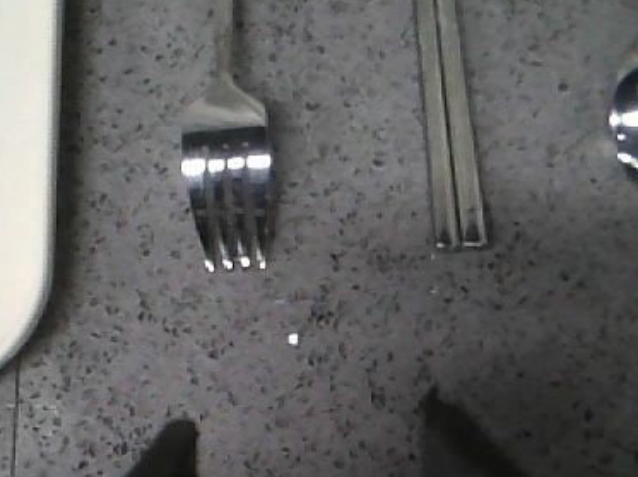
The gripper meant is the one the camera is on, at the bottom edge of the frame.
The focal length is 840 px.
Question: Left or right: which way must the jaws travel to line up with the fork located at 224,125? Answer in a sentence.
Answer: Horizontally, the fork located at 224,125 is offset from the gripper to the left.

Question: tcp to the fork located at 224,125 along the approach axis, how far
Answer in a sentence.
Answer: Looking down the gripper's axis, the fingertips are behind the fork located at 224,125 by 13.1 centimeters.

